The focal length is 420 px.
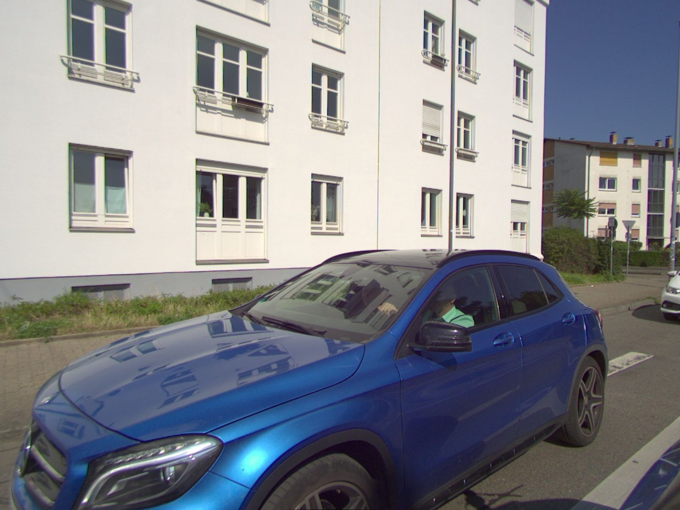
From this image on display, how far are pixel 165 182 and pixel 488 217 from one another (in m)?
12.0

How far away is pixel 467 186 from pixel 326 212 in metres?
6.42

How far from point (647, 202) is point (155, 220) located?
57971 mm

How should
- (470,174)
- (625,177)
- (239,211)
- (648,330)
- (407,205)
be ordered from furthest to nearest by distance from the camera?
(625,177) → (470,174) → (407,205) → (239,211) → (648,330)

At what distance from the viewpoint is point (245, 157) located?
9988mm

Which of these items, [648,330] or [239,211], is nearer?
[648,330]

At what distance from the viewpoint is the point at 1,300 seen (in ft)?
23.7

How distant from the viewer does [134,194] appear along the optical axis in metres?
8.50

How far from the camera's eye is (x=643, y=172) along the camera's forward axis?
4998 centimetres

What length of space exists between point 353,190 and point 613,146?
49322 millimetres

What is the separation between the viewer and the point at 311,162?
36.5ft

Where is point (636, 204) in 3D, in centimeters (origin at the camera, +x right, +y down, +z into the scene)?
(3465, -569, 4993)

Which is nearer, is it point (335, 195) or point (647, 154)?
point (335, 195)

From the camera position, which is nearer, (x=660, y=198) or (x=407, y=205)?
(x=407, y=205)

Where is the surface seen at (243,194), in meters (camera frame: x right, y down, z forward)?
(-2.83, -1.70, 12.28)

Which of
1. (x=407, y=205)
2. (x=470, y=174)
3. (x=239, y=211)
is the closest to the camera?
(x=239, y=211)

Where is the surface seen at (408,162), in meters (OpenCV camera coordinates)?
(2.18, -2.83, 13.47)

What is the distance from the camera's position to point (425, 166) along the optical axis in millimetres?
14008

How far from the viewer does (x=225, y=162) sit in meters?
9.73

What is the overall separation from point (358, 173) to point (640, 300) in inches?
343

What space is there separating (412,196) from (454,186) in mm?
2273

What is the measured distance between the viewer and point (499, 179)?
1676 cm

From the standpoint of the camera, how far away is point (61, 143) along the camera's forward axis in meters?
7.68
